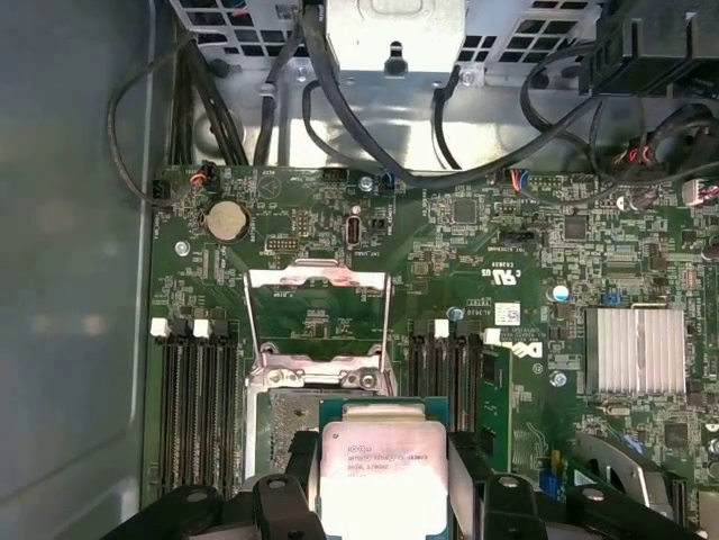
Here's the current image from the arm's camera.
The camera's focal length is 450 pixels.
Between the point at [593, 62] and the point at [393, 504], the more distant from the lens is the point at [593, 62].
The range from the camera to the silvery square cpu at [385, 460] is 6in.
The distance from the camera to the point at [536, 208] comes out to 9in.
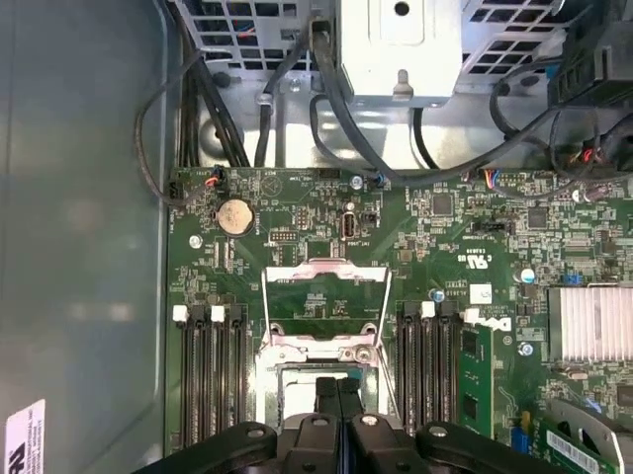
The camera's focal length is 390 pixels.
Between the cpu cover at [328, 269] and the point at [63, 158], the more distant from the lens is the cpu cover at [328, 269].
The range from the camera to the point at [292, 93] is 10in.
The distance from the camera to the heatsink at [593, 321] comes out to 9in.
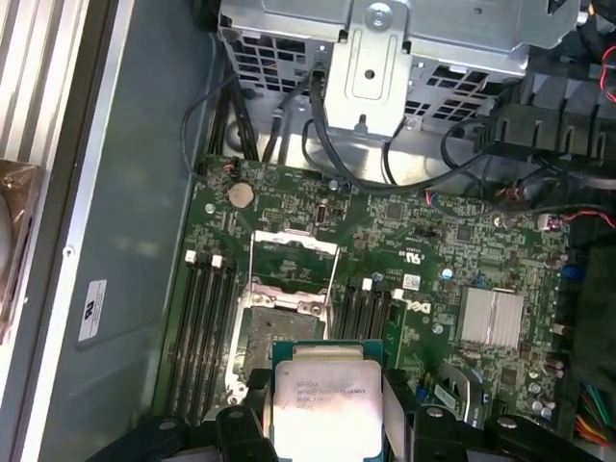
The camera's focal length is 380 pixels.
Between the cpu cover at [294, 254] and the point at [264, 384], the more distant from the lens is the cpu cover at [294, 254].
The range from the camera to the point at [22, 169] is 13in.
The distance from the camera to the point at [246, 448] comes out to 4in.
